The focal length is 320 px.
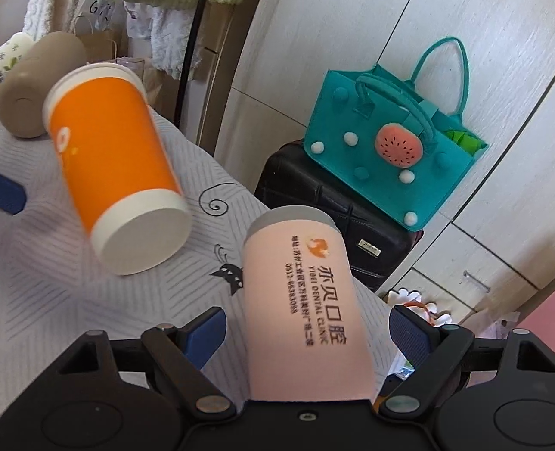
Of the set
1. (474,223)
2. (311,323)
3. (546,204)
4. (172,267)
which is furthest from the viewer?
(474,223)

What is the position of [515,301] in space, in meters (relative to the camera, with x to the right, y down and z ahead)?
(0.660, 0.208, 0.698)

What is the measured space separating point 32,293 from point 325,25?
0.741 m

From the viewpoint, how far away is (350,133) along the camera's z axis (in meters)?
0.544

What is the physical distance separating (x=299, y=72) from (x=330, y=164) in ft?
0.947

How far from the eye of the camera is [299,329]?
130 millimetres

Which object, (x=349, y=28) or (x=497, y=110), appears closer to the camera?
(x=497, y=110)

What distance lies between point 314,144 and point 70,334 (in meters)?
0.548

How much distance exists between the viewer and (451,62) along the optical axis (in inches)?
20.83

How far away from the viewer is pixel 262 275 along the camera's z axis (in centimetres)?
15.4

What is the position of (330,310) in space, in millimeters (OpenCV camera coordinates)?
(23, 37, 136)

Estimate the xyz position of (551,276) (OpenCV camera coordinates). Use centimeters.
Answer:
(71.3, 12.6, 60.4)

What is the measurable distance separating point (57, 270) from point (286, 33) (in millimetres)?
739

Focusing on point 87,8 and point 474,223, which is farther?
point 87,8

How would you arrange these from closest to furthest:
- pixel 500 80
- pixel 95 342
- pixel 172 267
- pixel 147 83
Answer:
pixel 95 342, pixel 172 267, pixel 500 80, pixel 147 83

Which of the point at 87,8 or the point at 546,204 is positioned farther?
the point at 87,8

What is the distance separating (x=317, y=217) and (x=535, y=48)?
651mm

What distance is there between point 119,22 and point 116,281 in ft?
4.908

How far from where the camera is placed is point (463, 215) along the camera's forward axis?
0.682 metres

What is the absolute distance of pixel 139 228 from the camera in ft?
0.499

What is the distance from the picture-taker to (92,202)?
0.491 ft

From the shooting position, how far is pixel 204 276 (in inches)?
7.73

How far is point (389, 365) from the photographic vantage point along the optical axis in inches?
7.50
